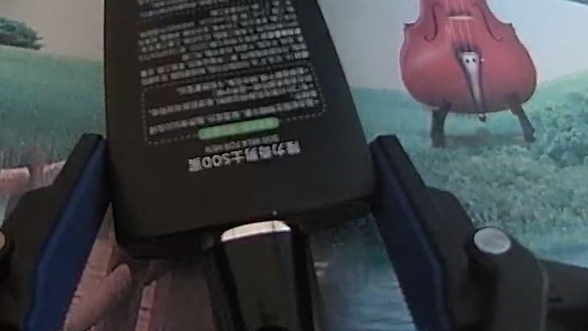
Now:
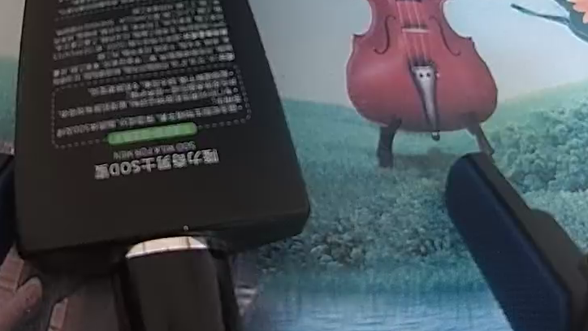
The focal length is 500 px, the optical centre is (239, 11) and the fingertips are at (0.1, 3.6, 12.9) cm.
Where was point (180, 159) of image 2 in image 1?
[265, 151]
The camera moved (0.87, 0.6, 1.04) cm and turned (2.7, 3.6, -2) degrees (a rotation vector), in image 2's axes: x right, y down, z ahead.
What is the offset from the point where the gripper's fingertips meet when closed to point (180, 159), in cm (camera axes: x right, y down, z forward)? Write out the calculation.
Same point in image 1: (265, 151)
Lens distortion: too large to triangulate
Depth ≈ 9.4 cm
Right of the camera ≈ -1.2 cm
Down from the camera ≈ 2.9 cm
Offset = (right, down, depth) - fingertips = (-1.2, 2.9, 9.4) - (0.1, 3.6, 12.9) = (-1.3, -0.7, -3.5) cm
Would the fingertips close on that exact spot? maybe
